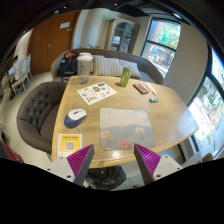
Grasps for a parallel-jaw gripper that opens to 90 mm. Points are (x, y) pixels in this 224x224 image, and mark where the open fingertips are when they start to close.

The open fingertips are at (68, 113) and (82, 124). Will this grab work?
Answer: Yes

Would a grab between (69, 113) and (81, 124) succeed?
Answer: Yes

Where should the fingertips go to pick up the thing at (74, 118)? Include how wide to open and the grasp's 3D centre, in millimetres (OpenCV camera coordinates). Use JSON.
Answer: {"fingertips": [[63, 119], [82, 123]], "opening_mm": 89, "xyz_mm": [-170, 41, 346]}

